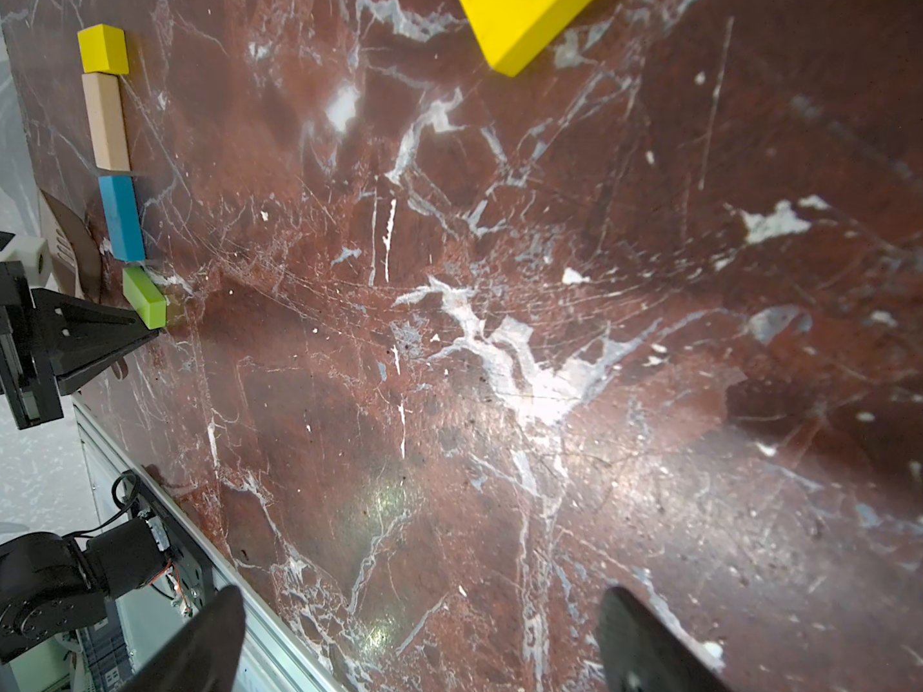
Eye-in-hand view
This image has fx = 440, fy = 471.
Query: From the hand camera, give the blue block at (x=117, y=185)'s vertical offset from the gripper centerline. (in centimeters)
Result: In the wrist camera image, the vertical offset of the blue block at (x=117, y=185) from the gripper's pointing line is 4.8 centimeters up.
Query: From the hand camera, give the yellow block at (x=104, y=53)'s vertical offset from the gripper centerline. (in centimeters)
Result: In the wrist camera image, the vertical offset of the yellow block at (x=104, y=53) from the gripper's pointing line is 12.7 centimeters up.
Query: From the hand camera, give the tan block at (x=104, y=107)'s vertical offset from the gripper centerline. (in centimeters)
Result: In the wrist camera image, the vertical offset of the tan block at (x=104, y=107) from the gripper's pointing line is 9.7 centimeters up.
Query: Is 15 centimeters more than the distance from the fingertips to the green block at (x=147, y=300)? Answer yes or no.
Result: no
Query: How far do I need to slide sideways to line up with the blue block at (x=117, y=185), in centimeters?
Result: Relative to the jaws, the side-to-side position of the blue block at (x=117, y=185) is 23.3 centimeters to the left.
Query: For alignment with the yellow block at (x=104, y=53), is a rightward move of the end effector required? Answer yes or no.
Result: no
